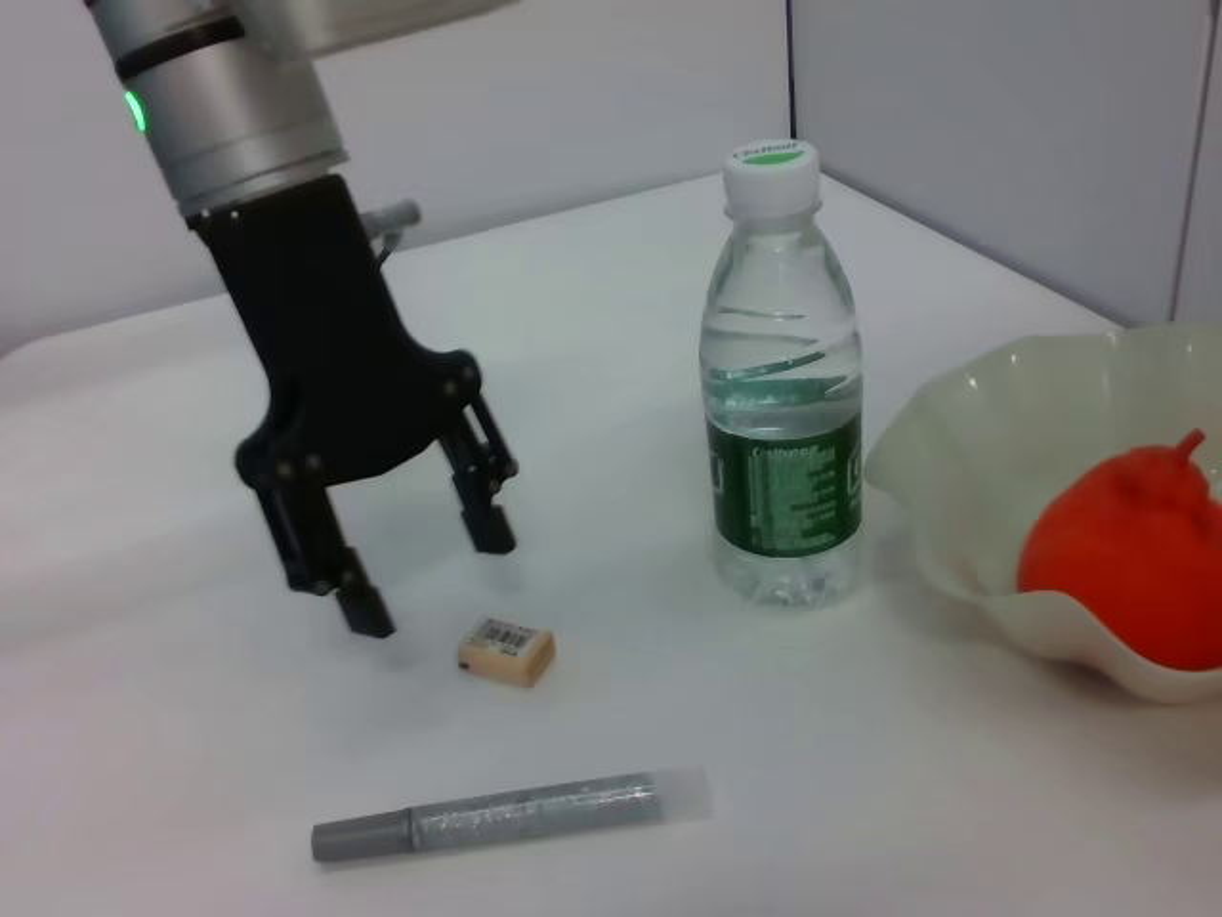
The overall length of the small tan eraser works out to 3.6 centimeters.
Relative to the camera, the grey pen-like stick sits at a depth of 38.0 centimeters.
